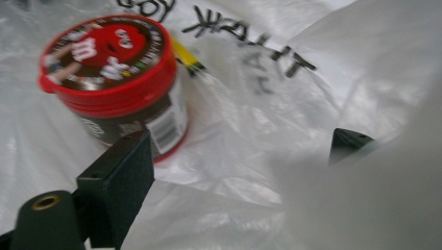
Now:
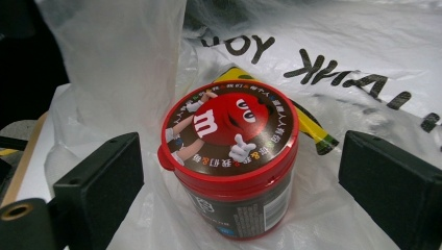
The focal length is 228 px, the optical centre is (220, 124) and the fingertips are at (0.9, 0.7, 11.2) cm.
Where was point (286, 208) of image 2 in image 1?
[180, 135]
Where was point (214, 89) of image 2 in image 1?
[99, 21]
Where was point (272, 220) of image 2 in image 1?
[165, 142]
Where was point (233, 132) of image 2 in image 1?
[107, 56]
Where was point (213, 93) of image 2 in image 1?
[97, 24]
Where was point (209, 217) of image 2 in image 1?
[103, 141]
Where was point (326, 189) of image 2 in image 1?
[219, 120]
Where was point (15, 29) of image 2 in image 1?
out of view
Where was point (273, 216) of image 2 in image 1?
[164, 137]
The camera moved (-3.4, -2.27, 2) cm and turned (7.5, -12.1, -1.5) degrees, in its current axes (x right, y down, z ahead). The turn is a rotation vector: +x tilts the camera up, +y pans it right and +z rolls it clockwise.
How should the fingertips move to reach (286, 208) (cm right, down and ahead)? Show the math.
In image 1: (180, 135)
Lens distortion: small
With the camera's turn undone = (180, 135) rotated by (-7.5, 12.1, 1.5) degrees = (228, 165)
Shift in x = 228 - 286 = -58 px
Pixels from centre = 228 - 220 = 8 px
Depth = (focal length · move right - pixels from centre · move ahead) / shift = (228 · (-3.4) - 8 · 2) / (-58) = (-775.2 - 16) / (-58) = -791.2 / (-58) = 13.6 cm
Right of the camera = (x - centre x) · depth / focal length = (286 - 220) · 13.6 / 228 = 3.9 cm
Down from the camera = (y - centre y) · depth / focal length = (208 - 124) · 13.6 / 228 = 5.0 cm
From the fingertips = (right, down, depth) - fingertips = (3.9, 5.0, 13.6) - (0.9, 0.7, 11.2) = (3.0, 4.3, 2.4) cm
If I closed now, would that point be between the fingertips? no
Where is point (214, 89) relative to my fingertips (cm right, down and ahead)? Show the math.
In image 1: (99, 21)
Lens distortion: small
With the camera's turn undone = (99, 21) rotated by (-7.5, 12.1, 1.5) degrees = (161, 60)
Shift in x = 161 - 214 = -53 px
Pixels from centre = 161 - 220 = -59 px
Depth = (focal length · move right - pixels from centre · move ahead) / shift = (228 · (-3.4) - (-59) · 2) / (-53) = (-775.2 - (-118)) / (-53) = -657.2 / (-53) = 12.4 cm
Right of the camera = (x - centre x) · depth / focal length = (214 - 220) · 12.4 / 228 = -0.3 cm
Down from the camera = (y - centre y) · depth / focal length = (89 - 124) · 12.4 / 228 = -1.9 cm
From the fingertips = (right, down, depth) - fingertips = (-0.3, -1.9, 12.4) - (0.9, 0.7, 11.2) = (-1.2, -2.6, 1.2) cm
If I closed now, would that point be between the fingertips? no
